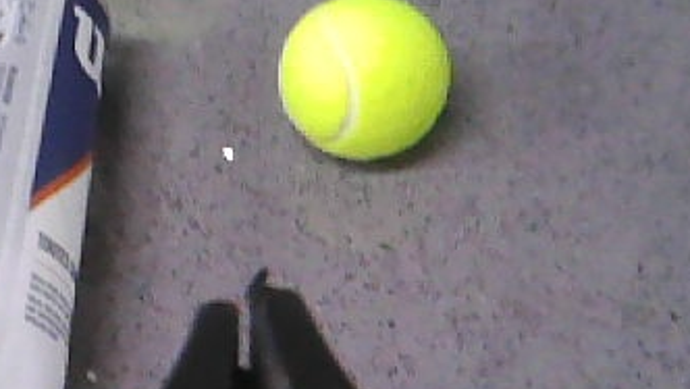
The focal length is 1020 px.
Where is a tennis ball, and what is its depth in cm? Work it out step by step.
Position in the image: (366, 63)
Opposite edges: (279, 75), (449, 75)
Size in the image = 449 - 279 = 170 px
Real size ≈ 6.6 cm
Depth = focal length · real size / size in the image = 1020 · 6.6 / 170 = 39.6 cm
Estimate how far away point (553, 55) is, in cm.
45.1
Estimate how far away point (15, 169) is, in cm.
35.0
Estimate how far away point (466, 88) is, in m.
0.442
